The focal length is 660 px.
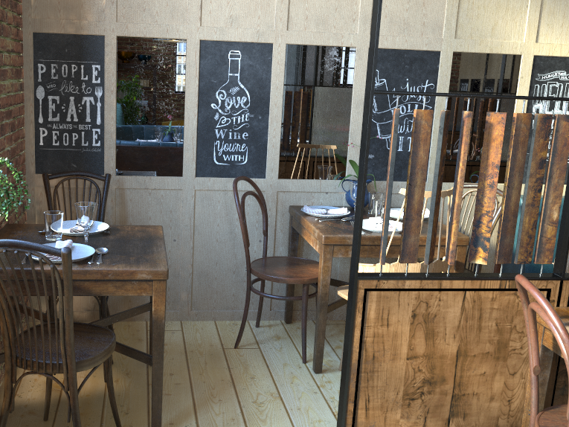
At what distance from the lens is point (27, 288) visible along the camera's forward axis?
2.10m

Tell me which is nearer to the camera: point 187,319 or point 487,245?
point 487,245

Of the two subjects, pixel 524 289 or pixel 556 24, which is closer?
pixel 524 289

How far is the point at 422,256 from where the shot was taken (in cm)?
332

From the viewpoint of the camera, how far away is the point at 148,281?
2471 millimetres

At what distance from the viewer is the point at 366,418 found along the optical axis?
7.51 ft

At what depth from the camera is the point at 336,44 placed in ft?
12.4

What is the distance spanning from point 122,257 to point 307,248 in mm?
1621

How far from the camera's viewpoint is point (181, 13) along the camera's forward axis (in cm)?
356

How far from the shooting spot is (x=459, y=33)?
392cm

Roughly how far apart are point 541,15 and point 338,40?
122cm

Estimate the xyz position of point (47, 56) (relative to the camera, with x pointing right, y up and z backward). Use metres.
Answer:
(-1.28, 0.85, -3.45)

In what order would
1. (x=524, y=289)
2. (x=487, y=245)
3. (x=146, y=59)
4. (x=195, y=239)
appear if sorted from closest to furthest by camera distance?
(x=524, y=289) < (x=487, y=245) < (x=146, y=59) < (x=195, y=239)

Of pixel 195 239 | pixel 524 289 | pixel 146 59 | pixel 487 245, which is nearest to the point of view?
pixel 524 289

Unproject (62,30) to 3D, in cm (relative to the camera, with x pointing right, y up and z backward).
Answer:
(-120, 99, -343)

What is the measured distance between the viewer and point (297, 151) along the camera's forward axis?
385cm

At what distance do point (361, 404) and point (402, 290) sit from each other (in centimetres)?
42

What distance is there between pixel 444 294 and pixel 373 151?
182cm

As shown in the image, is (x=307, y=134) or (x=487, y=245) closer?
(x=487, y=245)

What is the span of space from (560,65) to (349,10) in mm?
1344

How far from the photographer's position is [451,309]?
7.43 ft

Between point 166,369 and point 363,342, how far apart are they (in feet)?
4.54

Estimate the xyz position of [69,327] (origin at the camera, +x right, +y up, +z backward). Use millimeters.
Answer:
(-724, -386, -2152)
